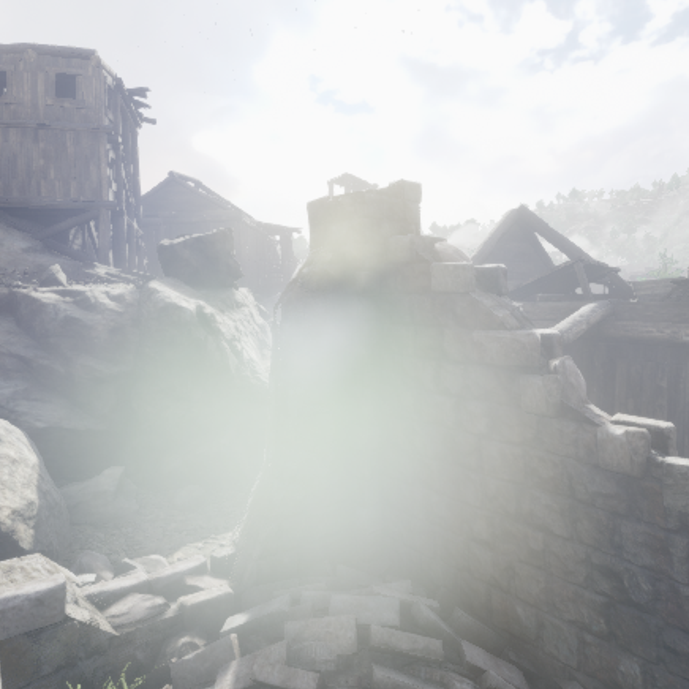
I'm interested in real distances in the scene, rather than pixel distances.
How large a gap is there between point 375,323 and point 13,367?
30.2ft

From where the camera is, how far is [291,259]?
1549 inches

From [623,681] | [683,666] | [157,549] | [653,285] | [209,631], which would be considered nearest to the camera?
[683,666]

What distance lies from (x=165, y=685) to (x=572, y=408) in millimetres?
4926

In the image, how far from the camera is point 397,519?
7.11 m

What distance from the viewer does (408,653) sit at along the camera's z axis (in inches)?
203

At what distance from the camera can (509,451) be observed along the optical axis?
583 cm

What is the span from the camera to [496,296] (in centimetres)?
631

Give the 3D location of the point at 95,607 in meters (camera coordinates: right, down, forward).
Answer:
(-2.68, 2.78, 5.69)

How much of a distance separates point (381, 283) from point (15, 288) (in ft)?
36.2

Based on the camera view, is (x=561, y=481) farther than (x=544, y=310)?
No

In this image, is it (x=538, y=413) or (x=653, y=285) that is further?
(x=653, y=285)

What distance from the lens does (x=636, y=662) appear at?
5.09 meters

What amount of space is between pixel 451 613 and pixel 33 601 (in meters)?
4.28

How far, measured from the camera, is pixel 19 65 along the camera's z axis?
1697cm

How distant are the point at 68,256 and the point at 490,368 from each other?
1726cm

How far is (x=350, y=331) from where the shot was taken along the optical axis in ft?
23.6

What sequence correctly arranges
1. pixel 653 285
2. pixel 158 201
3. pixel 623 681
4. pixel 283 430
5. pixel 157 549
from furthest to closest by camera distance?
pixel 158 201, pixel 653 285, pixel 157 549, pixel 283 430, pixel 623 681

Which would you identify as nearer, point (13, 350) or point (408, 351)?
point (408, 351)

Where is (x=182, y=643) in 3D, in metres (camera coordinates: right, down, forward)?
(-1.71, 3.09, 5.63)

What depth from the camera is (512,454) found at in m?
5.80

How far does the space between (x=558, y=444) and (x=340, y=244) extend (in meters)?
3.84

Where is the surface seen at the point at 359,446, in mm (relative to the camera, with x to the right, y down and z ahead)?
(194, 1352, 7144)
